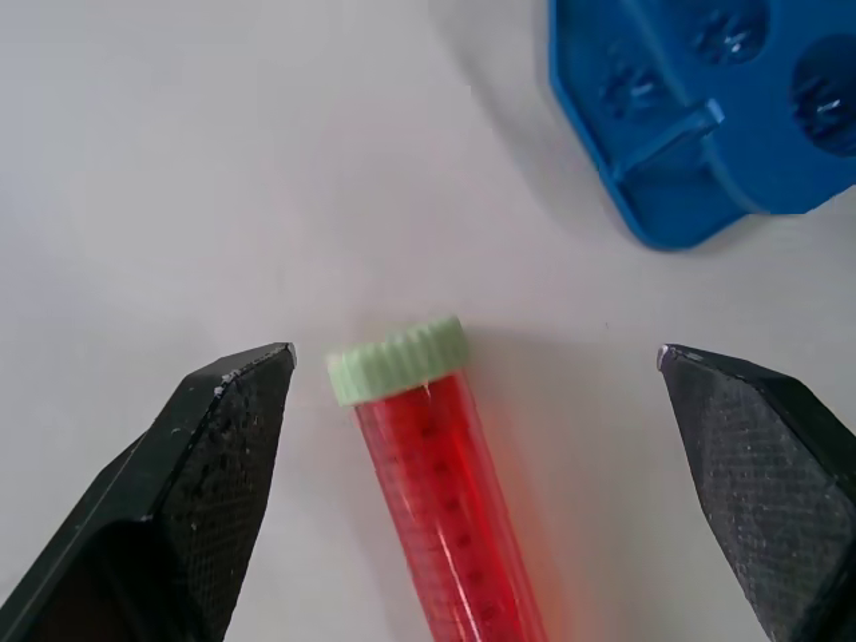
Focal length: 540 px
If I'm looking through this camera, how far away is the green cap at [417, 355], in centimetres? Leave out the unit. 12.5
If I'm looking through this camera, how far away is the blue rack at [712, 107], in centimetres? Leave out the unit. 10.8
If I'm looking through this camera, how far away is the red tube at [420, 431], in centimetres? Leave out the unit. 12.6
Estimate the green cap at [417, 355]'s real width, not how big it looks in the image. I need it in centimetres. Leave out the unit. 1.3
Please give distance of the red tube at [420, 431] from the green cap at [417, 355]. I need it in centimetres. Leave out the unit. 1.8
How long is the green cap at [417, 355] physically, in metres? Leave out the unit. 0.034
